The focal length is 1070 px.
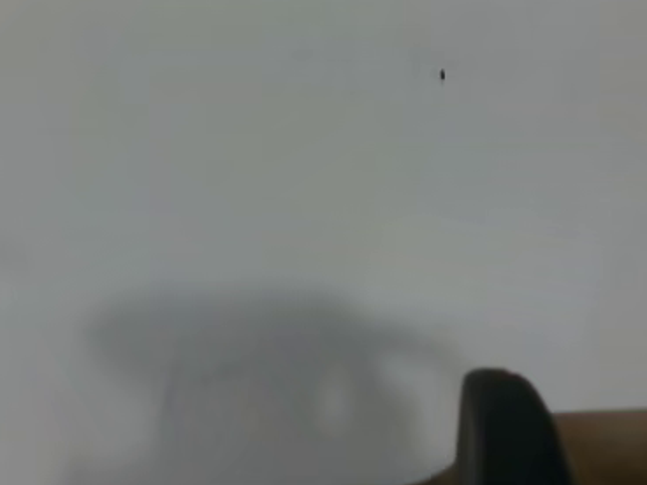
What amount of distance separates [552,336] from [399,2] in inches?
5.15

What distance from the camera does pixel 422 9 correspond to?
391mm

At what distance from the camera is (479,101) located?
388mm

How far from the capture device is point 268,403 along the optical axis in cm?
37.3

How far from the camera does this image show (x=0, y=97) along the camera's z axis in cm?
38.2

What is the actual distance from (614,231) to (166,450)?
0.173m

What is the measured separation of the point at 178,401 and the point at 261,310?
0.139ft

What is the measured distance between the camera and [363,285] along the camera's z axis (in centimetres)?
37.9

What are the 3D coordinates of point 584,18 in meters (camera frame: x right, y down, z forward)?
(0.094, -0.081, 0.392)

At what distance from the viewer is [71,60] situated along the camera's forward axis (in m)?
0.385

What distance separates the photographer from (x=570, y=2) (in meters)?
0.393

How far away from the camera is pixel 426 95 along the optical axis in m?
0.387

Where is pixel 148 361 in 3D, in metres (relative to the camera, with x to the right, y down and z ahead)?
(-0.061, 0.041, 0.373)

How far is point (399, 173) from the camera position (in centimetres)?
38.4

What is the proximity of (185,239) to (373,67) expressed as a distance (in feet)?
0.302

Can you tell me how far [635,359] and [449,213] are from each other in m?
0.080

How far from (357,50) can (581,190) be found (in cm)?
9.4

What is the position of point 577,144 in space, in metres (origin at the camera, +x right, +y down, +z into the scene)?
(0.090, -0.035, 0.387)
